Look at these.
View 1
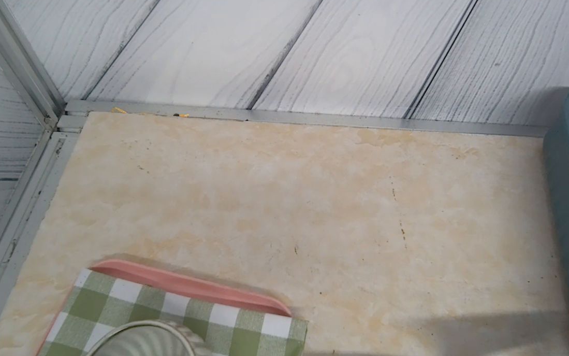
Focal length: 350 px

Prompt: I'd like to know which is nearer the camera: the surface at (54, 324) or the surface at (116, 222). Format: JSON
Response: {"answer": "surface at (54, 324)"}

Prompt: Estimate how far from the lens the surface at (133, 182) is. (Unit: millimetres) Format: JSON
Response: {"answer_mm": 414}

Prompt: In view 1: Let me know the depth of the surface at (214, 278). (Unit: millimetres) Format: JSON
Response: {"answer_mm": 348}

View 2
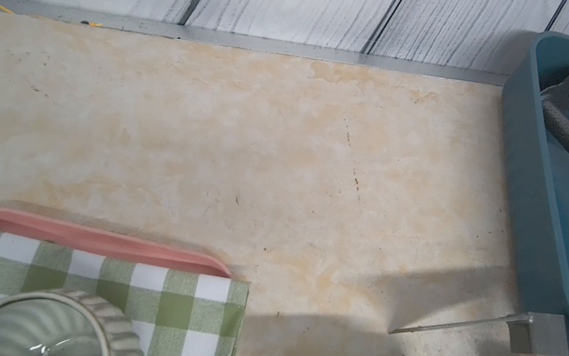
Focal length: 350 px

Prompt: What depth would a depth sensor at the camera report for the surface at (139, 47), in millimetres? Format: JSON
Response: {"answer_mm": 386}

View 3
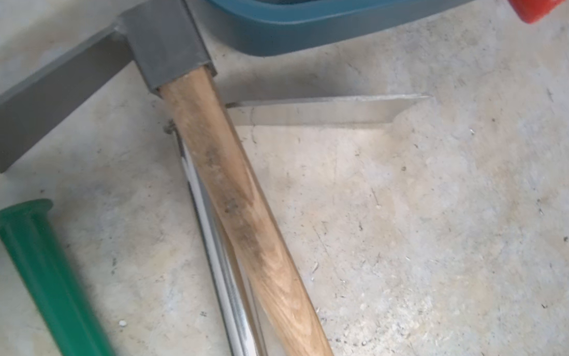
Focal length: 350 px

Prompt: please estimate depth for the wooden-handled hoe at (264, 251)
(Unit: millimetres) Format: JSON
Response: {"answer_mm": 167}

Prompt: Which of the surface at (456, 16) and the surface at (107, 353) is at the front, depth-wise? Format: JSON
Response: {"answer": "surface at (107, 353)"}

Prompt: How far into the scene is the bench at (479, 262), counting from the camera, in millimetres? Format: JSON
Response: {"answer_mm": 245}

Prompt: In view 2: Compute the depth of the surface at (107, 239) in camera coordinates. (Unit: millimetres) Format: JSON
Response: {"answer_mm": 280}

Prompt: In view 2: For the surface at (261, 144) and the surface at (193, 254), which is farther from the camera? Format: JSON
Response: {"answer": "surface at (261, 144)"}

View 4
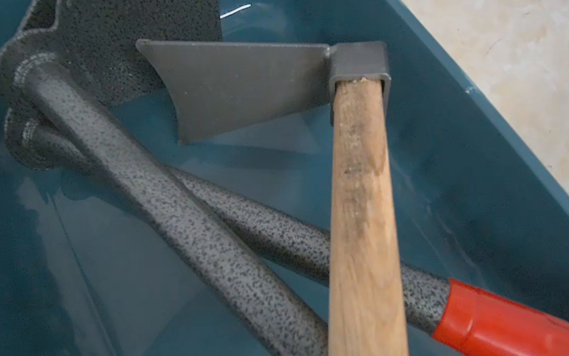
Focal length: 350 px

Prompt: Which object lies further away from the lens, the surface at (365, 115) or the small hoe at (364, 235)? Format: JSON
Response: {"answer": "surface at (365, 115)"}

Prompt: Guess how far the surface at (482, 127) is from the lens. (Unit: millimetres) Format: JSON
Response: {"answer_mm": 170}

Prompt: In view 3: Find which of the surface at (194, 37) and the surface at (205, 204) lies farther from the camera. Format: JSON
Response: {"answer": "surface at (205, 204)"}

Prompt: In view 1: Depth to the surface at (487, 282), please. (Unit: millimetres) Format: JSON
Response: {"answer_mm": 356}

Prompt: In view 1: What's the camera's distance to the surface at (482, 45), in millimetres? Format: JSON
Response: {"answer_mm": 447}

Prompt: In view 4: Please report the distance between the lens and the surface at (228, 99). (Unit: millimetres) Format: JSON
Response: {"answer_mm": 194}

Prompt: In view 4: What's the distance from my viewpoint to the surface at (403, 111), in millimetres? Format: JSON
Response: {"answer_mm": 211}

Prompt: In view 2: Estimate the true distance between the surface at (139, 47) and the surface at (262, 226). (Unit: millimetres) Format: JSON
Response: {"answer_mm": 227}

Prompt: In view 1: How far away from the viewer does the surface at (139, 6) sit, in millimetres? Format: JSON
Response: {"answer_mm": 424}

